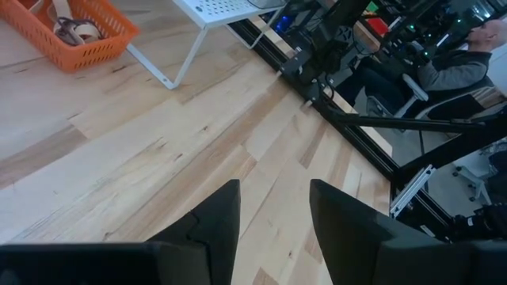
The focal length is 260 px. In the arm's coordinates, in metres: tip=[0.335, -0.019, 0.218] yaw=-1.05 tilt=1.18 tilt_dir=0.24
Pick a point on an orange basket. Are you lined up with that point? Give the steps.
Orange basket: at (73, 58)
Spot straight below the gripper: below the image
Error right in the image ≈ -0.160 m
Error up in the image ≈ 0.227 m
Image right, in the arm's axes = (cos(yaw), sin(yaw)) = (cos(-1.05), sin(-1.05)) = (0.498, -0.867)
Image up, in the arm's axes = (-sin(yaw), cos(yaw)) = (0.867, 0.498)
Move = error right · image right + error up · image up = -0.160 · (0.498, -0.867) + 0.227 · (0.867, 0.498) = (0.117, 0.252) m
Goal = tip + move = (0.335, -0.019) + (0.117, 0.252) = (0.452, 0.233) m
Length of the move = √(0.117² + 0.252²) = 0.278 m
Lined up (within 0.02 m)? 0.278 ≥ 0.02, so no
